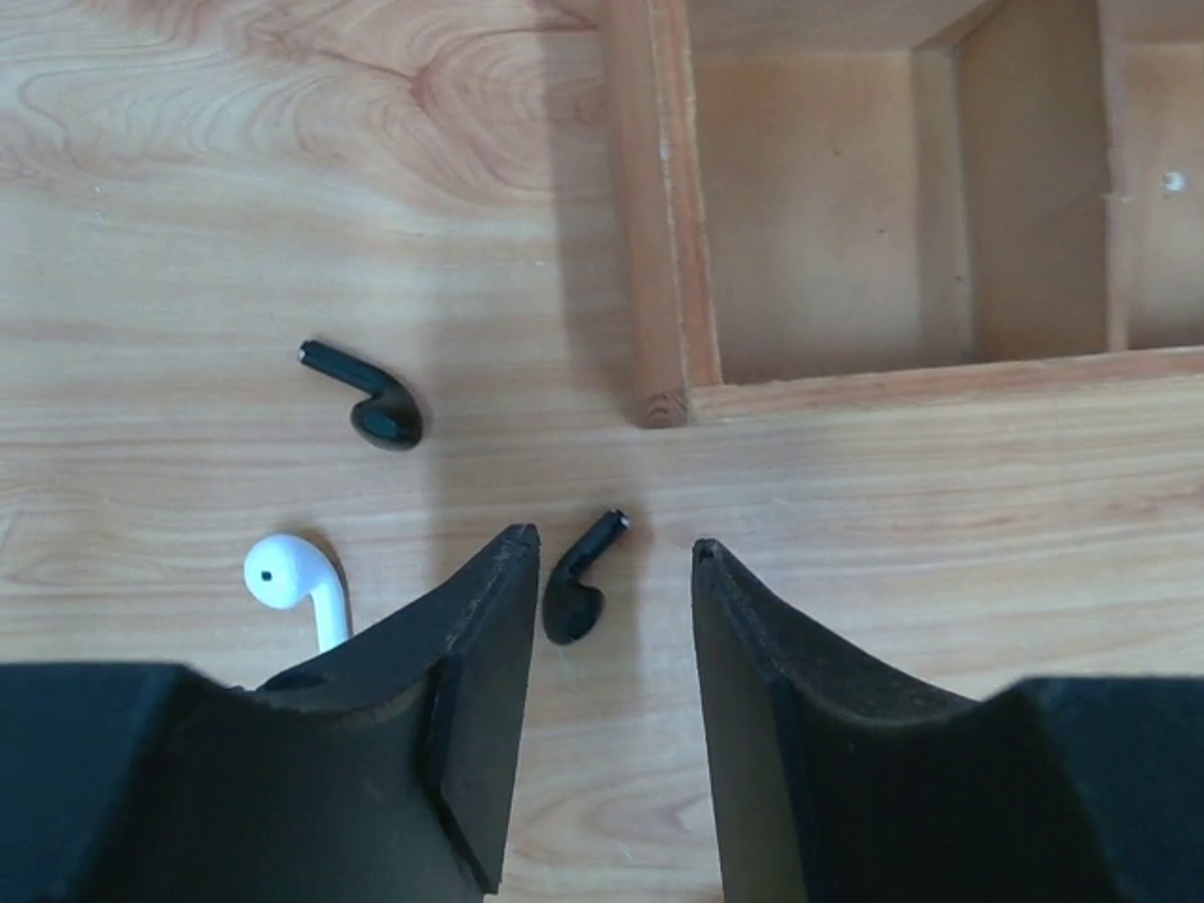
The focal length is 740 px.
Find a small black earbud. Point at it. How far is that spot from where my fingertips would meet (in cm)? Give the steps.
Where the fingertips would meet: at (609, 549), depth: about 14.9 cm
Small black earbud: at (574, 602), depth: about 16.4 cm
Forward = object depth - fingertip depth = 16.4 - 14.9 = 1.5 cm
Right of the fingertips: about -0.8 cm
Down from the fingertips: about 1.4 cm
Distance = sqrt(forward^2 + right^2 + down^2) = sqrt(1.5^2 + (-0.8)^2 + 1.4^2) = 2.2 cm
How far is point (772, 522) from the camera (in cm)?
17.9
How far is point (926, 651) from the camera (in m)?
0.185
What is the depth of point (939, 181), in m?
0.181
